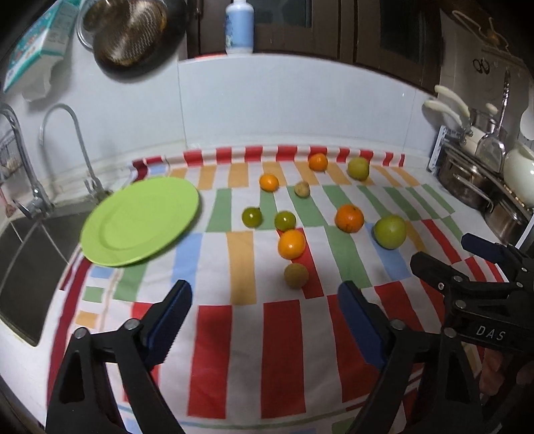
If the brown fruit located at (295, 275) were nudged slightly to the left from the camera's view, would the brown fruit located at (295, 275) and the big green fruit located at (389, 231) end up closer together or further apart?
further apart
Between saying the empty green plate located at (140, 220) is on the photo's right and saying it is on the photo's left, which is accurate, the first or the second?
the second
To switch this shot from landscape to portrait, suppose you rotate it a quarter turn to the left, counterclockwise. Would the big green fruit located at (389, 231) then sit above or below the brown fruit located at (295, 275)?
above
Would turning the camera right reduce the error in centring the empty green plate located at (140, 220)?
no
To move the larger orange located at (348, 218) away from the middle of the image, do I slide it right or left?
right
